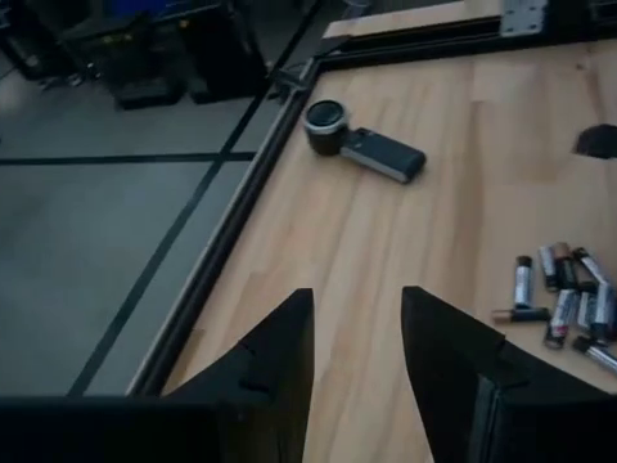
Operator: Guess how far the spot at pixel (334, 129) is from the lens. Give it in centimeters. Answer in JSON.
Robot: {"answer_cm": 51.9}
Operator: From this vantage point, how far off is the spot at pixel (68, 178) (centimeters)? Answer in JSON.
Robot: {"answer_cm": 249.8}
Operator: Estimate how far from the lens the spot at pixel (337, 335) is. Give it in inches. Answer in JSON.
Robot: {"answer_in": 15.2}
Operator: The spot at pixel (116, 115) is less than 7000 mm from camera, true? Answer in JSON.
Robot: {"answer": true}
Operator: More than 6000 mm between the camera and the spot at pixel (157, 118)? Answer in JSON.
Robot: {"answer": false}
